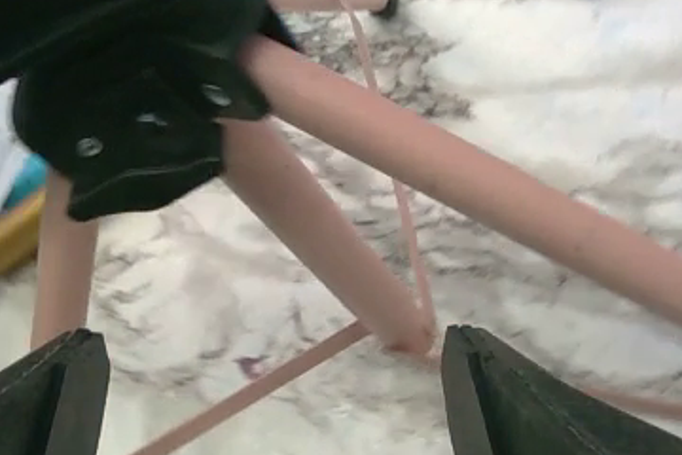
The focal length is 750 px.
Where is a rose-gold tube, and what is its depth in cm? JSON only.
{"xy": [319, 101], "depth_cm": 14.1}
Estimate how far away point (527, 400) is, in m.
0.101
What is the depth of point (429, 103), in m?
0.403
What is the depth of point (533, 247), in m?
0.147
